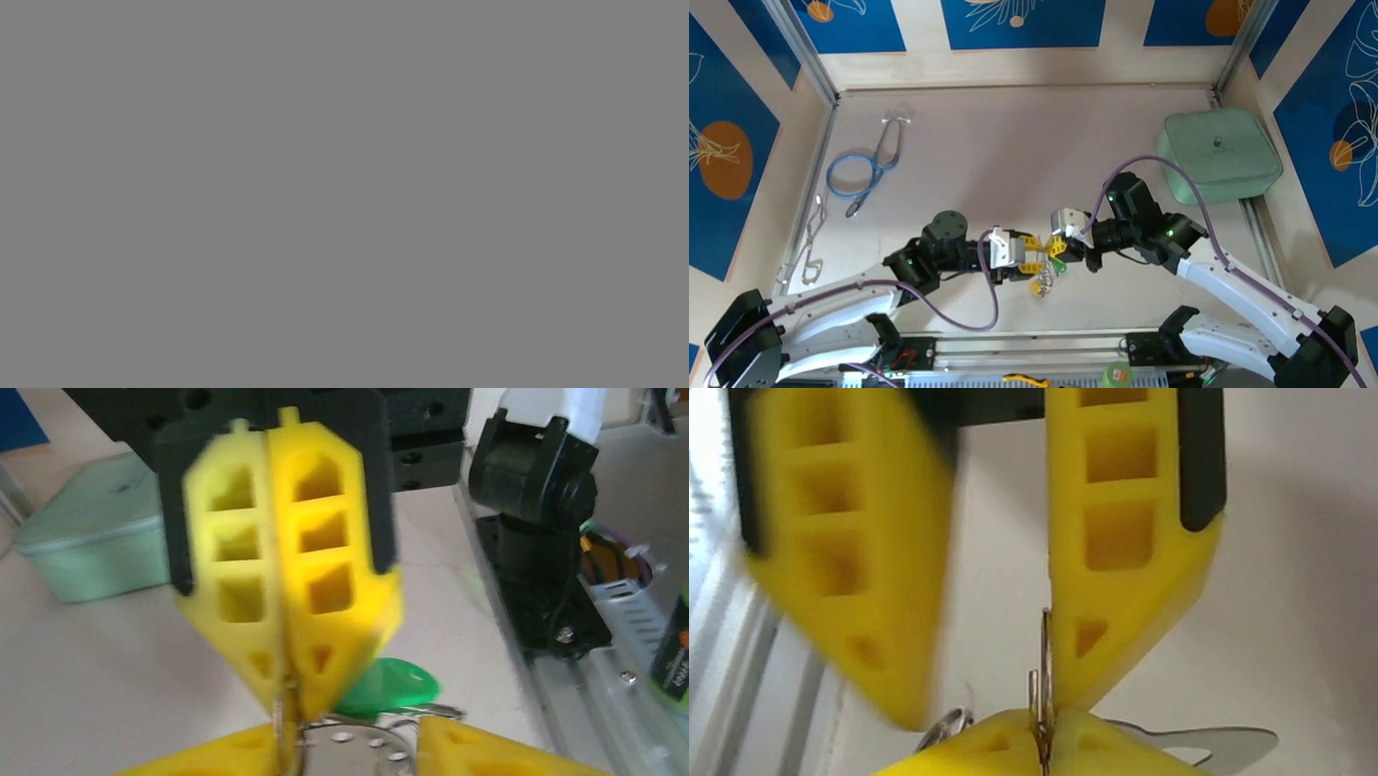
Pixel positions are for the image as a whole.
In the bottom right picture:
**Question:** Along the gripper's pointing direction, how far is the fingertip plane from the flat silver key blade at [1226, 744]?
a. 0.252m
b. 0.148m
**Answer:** b

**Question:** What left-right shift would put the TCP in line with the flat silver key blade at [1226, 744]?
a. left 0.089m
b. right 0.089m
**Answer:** b

